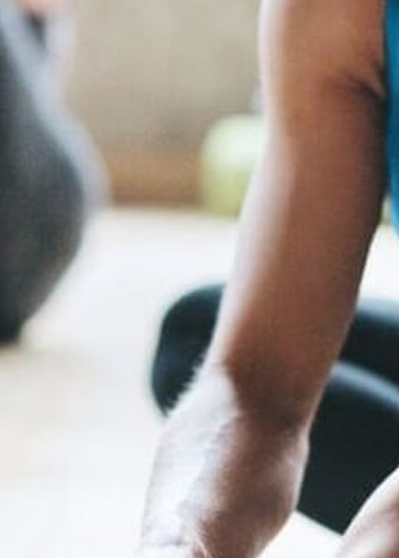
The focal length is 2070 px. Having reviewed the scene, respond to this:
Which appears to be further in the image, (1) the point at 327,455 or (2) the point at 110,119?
(2) the point at 110,119

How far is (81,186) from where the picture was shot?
2.62 meters

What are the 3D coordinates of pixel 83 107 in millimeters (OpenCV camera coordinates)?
(-213, -316, 3810)

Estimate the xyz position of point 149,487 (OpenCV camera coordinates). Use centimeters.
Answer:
(-3, 13, 129)

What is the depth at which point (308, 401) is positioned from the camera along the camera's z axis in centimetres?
133

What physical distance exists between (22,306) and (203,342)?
1.09 m

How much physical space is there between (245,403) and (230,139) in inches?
88.1

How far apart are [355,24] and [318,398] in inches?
9.6

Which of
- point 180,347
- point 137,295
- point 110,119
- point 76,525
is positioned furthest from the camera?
point 110,119

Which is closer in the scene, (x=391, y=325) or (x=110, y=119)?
(x=391, y=325)

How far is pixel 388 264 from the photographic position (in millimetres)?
3111

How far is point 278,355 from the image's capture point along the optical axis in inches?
52.3

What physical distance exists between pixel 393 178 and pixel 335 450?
248 millimetres

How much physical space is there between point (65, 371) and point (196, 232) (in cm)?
94

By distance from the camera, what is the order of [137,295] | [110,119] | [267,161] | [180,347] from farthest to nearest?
[110,119], [137,295], [180,347], [267,161]

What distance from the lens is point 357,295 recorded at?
54.6 inches

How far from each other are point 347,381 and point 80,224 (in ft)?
3.85

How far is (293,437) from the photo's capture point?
4.33 feet

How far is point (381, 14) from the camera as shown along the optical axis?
130cm

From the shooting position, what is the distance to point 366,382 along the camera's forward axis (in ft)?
4.89

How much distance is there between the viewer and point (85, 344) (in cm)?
264

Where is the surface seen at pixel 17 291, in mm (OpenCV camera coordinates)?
(-228, 16, 2621)
